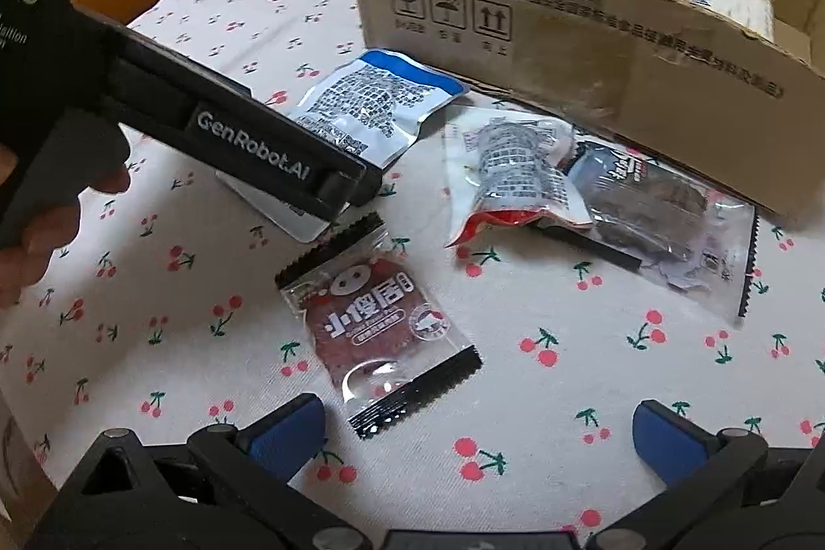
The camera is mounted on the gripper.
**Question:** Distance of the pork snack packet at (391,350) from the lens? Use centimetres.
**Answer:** About 15.6 centimetres.

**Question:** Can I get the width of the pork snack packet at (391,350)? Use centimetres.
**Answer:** About 4.4 centimetres.

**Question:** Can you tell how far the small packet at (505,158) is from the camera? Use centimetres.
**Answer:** About 17.6 centimetres.

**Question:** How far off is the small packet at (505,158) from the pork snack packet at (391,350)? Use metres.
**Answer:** About 0.082 metres.

